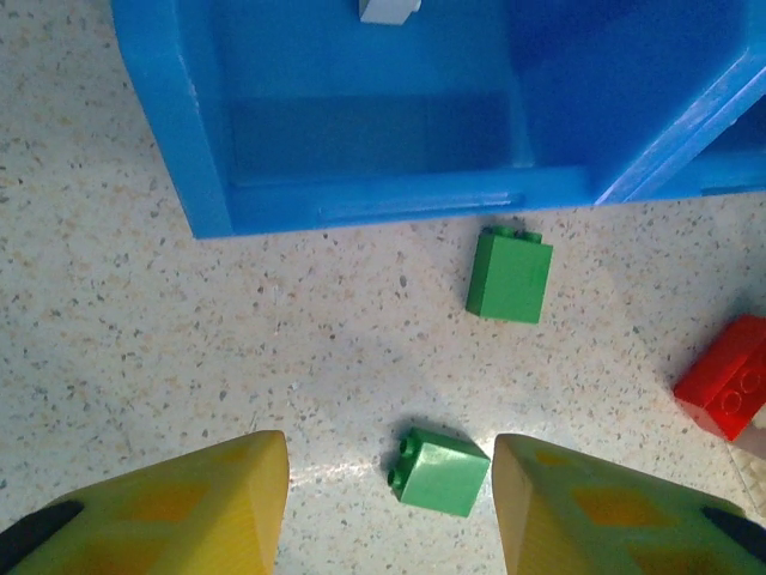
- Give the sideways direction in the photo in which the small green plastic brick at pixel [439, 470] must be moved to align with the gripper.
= left
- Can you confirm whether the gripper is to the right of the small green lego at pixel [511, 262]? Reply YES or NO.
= NO
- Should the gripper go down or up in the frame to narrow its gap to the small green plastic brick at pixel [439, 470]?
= down
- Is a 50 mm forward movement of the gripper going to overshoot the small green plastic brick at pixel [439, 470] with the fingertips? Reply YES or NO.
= NO
